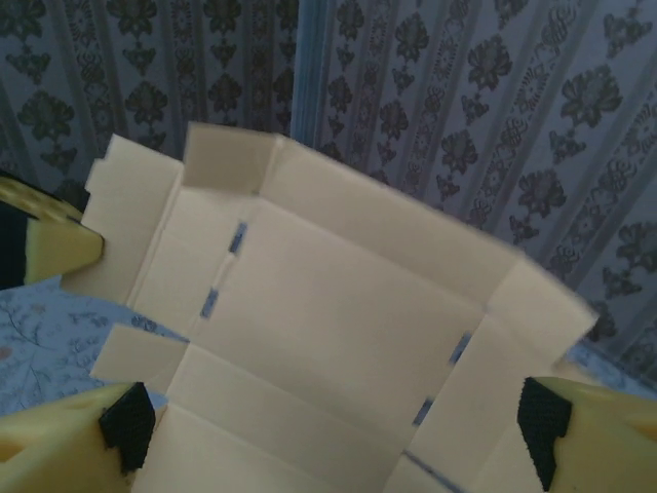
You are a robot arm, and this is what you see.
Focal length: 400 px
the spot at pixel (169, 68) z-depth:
63.8 cm.
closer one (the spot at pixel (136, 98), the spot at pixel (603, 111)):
The spot at pixel (603, 111).
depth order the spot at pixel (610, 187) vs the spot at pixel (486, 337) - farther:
The spot at pixel (610, 187).
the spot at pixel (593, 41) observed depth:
46.1 cm.
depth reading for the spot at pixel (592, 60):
46.8 cm.
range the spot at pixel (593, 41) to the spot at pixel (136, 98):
63.7 cm.
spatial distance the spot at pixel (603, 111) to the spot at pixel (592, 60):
6.1 cm.
